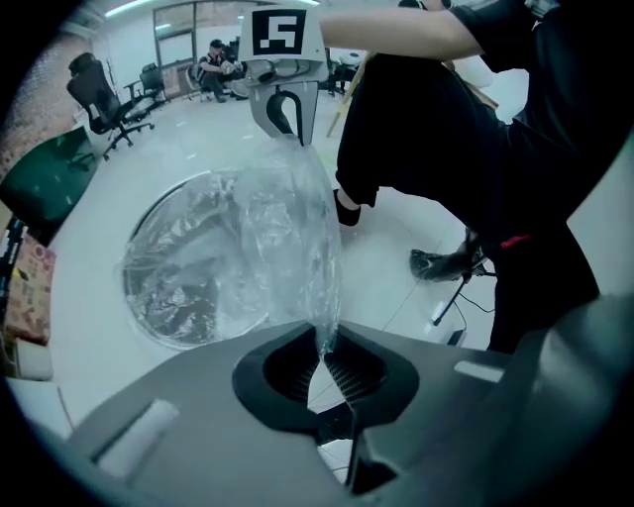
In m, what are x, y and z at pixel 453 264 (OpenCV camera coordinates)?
(0.417, 0.050, 0.376)

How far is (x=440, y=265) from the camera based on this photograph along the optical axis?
1.340 feet

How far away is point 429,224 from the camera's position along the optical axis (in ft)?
2.27

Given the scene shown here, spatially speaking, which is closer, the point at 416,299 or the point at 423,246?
the point at 416,299

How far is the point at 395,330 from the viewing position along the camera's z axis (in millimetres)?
416

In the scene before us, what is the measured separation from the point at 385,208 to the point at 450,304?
1.618ft

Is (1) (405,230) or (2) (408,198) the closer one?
(1) (405,230)

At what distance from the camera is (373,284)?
18.85 inches

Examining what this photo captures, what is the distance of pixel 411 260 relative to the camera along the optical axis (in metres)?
0.54

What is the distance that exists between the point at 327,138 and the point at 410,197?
703 millimetres

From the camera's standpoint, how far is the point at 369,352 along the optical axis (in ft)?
0.22

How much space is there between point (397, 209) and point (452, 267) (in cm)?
40.4

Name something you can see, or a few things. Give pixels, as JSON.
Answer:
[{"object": "round metal wastebasket", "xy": [149, 320]}, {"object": "clear trash bag", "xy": [288, 233]}]

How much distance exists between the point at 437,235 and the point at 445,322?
43.8cm

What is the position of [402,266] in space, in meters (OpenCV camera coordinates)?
(0.321, 0.070, 0.534)

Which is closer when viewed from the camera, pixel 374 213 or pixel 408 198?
pixel 374 213

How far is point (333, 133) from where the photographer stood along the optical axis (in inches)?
39.00

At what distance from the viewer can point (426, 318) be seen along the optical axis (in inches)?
17.67
